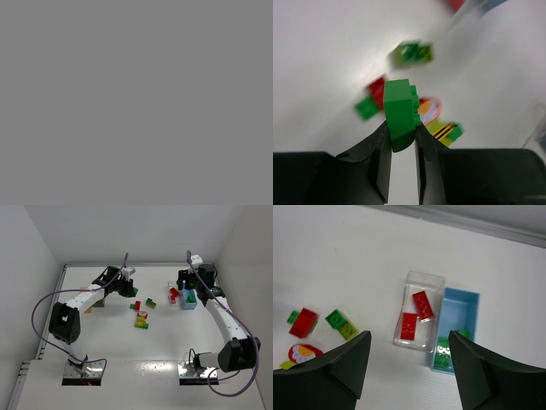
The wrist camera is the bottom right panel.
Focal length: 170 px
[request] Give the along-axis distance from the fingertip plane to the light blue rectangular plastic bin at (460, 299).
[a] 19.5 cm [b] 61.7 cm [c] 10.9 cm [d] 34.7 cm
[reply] a
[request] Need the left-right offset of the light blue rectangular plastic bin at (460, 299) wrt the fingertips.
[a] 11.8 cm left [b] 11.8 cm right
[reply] b
